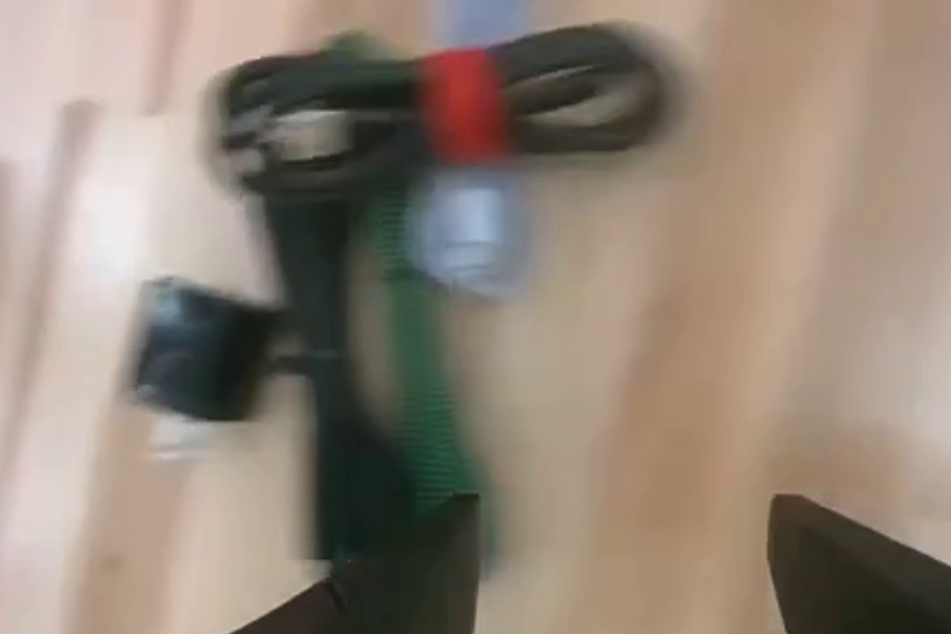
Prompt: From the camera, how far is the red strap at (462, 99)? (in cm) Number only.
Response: 18.4

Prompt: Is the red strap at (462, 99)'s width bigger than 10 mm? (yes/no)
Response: yes

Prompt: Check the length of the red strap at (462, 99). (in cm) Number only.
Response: 2.8

